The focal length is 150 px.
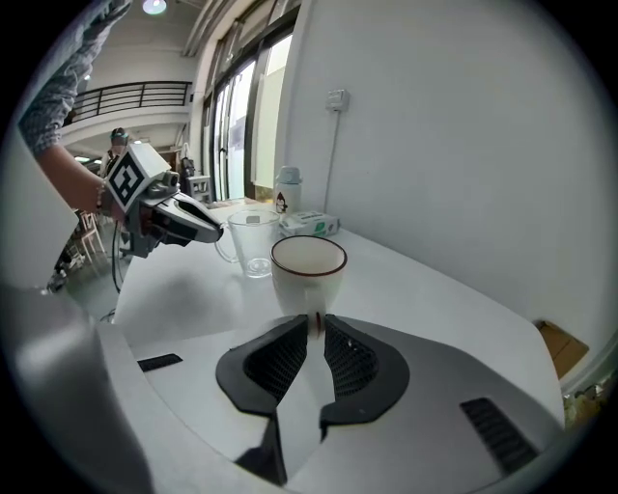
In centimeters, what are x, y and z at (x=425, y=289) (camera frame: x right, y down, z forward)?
(23.2, 9.7, 25.7)

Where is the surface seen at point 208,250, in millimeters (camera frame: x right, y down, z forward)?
(-252, 15, 298)

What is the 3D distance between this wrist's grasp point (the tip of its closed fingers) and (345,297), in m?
0.14

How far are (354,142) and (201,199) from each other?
136.87 inches

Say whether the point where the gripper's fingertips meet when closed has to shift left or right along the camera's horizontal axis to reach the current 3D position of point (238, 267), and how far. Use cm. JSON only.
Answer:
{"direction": "left", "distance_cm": 14.0}

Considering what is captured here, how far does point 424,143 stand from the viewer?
13.40 inches

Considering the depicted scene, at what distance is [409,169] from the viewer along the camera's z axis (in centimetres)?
39.9

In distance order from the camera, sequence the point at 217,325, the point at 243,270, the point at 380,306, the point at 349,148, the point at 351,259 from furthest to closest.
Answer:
the point at 349,148 > the point at 351,259 > the point at 243,270 > the point at 380,306 > the point at 217,325

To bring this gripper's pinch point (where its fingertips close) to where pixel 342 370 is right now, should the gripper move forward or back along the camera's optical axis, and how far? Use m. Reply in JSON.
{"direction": "back", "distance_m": 0.030}

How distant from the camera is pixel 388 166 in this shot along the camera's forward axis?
0.44m

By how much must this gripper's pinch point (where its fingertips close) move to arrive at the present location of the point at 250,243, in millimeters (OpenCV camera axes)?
(-95, -54, 111)

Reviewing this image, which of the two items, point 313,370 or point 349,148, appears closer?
point 313,370

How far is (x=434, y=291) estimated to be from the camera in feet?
0.82

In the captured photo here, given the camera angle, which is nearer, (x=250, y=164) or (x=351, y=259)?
(x=351, y=259)

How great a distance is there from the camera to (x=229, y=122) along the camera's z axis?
160.4 centimetres

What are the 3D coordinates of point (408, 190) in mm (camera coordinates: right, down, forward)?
(312, -179, 422)

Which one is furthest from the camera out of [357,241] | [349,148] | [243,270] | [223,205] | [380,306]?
[223,205]

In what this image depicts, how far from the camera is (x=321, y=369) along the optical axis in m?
0.12

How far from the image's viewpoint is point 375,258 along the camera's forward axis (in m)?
0.35

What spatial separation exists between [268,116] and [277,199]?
1.39 meters

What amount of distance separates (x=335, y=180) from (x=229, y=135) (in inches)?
86.97

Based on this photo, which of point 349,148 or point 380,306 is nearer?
point 380,306

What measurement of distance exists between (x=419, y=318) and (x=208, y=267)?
393 millimetres

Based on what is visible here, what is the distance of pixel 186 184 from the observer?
7.997ft

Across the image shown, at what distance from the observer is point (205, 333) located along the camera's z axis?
0.14 m

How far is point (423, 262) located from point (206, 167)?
13.446 ft

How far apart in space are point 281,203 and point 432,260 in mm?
546
